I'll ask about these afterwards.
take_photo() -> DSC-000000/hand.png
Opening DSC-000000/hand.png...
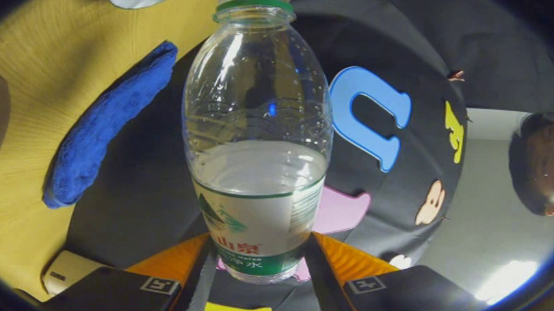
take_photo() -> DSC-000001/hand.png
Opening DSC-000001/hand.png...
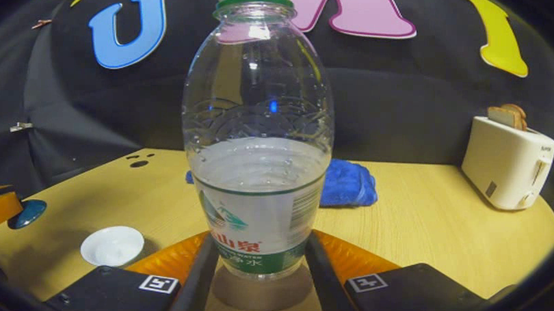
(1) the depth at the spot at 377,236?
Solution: ~21.7 cm
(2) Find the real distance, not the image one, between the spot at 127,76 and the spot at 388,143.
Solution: ~72.5 cm
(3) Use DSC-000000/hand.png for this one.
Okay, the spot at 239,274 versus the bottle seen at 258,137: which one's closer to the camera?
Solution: the bottle seen at 258,137
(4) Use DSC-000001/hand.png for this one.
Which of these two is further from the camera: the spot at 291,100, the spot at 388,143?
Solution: the spot at 388,143
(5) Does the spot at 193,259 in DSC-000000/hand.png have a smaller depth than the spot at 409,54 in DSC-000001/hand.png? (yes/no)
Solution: yes
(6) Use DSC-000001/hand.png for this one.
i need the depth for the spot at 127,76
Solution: ~42.9 cm
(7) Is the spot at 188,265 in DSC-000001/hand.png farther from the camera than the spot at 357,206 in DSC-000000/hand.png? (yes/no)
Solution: no
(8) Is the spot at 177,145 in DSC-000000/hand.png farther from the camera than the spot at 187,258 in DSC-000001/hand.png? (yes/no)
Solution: yes
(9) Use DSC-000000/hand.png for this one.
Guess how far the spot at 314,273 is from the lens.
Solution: ~10.5 cm
